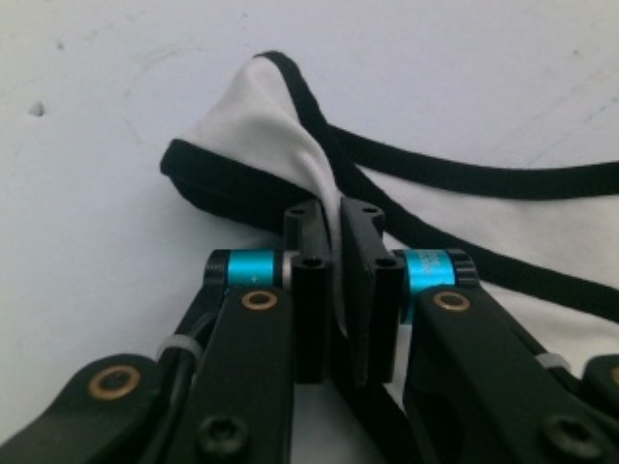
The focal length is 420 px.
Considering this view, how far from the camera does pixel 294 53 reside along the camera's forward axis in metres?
0.15

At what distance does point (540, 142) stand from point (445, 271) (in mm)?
80

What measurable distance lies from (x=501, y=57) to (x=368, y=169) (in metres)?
0.07

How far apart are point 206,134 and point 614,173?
4.86 inches

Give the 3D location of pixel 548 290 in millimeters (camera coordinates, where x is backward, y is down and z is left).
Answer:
(-114, 16, -63)

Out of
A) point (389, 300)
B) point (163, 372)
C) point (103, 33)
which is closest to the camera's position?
point (163, 372)

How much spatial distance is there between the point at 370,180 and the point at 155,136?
0.233 ft

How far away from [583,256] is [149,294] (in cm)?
11.9

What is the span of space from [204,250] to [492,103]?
108mm

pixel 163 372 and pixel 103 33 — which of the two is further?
pixel 103 33

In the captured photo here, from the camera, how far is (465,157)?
0.440 feet

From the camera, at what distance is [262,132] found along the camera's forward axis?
99mm

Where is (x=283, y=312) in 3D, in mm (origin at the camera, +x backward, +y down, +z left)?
(-70, 13, 4)

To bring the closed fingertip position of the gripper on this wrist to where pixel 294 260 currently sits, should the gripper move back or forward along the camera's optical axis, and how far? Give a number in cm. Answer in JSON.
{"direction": "back", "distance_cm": 3.3}

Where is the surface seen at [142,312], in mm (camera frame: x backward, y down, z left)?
(-108, 21, 44)

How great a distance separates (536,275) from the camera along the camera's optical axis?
0.12 m

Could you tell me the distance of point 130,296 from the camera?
10.9 centimetres

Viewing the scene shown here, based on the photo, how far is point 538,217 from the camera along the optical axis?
0.12 meters

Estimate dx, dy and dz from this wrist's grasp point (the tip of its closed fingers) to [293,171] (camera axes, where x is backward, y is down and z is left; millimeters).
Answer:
(13, -22, 9)

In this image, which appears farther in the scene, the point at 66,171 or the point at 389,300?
the point at 66,171

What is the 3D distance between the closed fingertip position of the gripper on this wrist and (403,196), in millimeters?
32

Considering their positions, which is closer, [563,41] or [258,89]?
[258,89]

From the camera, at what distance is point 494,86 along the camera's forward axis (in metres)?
0.15

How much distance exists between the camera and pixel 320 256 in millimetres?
82

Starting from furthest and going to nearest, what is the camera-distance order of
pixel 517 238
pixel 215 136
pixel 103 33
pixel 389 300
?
1. pixel 103 33
2. pixel 517 238
3. pixel 215 136
4. pixel 389 300

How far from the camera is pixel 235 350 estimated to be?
6.1cm

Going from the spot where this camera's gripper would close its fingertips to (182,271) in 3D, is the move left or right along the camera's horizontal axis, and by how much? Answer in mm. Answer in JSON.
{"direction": "left", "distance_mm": 40}
